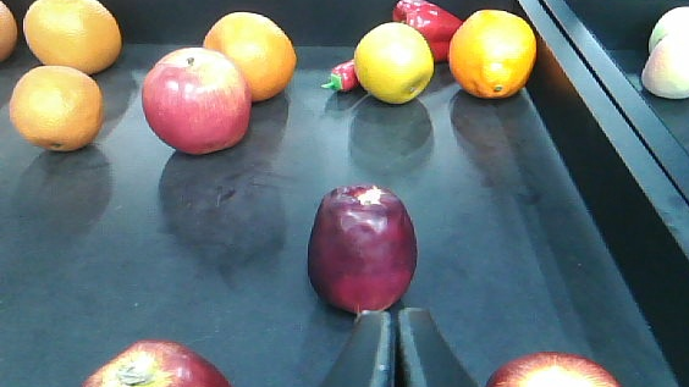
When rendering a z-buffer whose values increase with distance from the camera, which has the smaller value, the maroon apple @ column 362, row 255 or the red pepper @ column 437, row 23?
the maroon apple
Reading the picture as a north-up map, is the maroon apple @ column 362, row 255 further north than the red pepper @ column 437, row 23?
no
